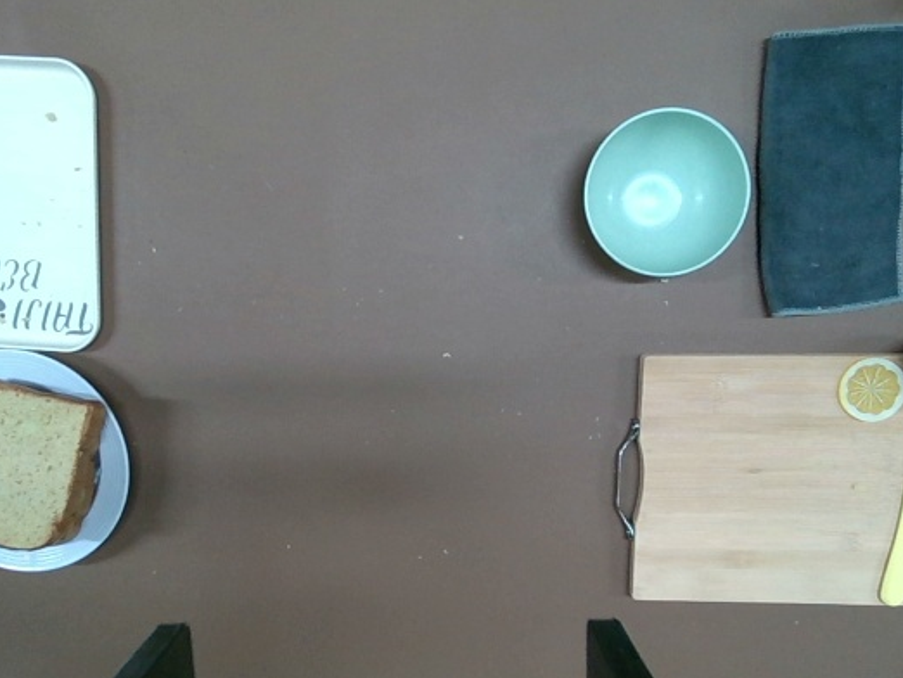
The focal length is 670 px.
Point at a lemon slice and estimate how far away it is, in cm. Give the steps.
Pixel: (872, 384)
Opposite edges: (873, 358), (873, 421)
Size in the image = 421 - 358 = 63 px
Real size ~ 5.6 cm
Distance = focal length * real size / size in the image = 670 * 5.6 / 63 = 59.6 cm
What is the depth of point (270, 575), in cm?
67.2
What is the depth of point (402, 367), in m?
0.629
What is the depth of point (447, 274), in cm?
61.3
